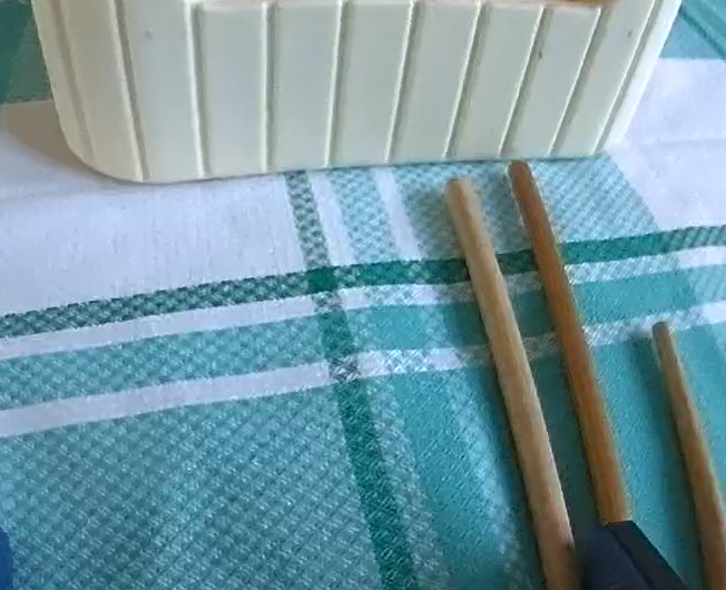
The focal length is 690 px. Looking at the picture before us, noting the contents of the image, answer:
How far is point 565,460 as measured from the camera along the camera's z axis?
0.13m

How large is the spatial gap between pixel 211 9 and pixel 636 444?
0.396 feet

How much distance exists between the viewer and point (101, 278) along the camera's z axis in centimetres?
14.0

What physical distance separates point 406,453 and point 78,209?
9.4 cm

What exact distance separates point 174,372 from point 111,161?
57 mm

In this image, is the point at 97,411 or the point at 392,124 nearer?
the point at 97,411

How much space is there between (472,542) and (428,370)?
35 mm

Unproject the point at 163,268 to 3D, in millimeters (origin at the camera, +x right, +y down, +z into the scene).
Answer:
(-43, -6, 143)

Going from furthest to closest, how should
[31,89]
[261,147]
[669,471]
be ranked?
[31,89]
[261,147]
[669,471]

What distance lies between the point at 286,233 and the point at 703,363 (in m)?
0.10

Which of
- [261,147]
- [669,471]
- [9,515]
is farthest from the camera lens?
[261,147]

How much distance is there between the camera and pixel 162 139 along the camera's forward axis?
147 millimetres

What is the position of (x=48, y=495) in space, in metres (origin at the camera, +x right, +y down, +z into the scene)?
(-0.055, 0.036, 0.109)

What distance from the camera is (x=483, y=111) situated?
0.16m

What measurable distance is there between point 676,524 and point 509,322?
54 millimetres

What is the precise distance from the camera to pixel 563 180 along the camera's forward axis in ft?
0.58

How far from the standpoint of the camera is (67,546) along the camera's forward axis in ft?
0.34

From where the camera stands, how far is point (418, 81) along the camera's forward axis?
150 millimetres

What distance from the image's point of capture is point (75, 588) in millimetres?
100

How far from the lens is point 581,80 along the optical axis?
158mm

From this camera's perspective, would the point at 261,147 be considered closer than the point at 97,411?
No

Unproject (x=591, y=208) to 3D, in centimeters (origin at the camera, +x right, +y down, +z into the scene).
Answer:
(5.9, -2.3, 17.1)
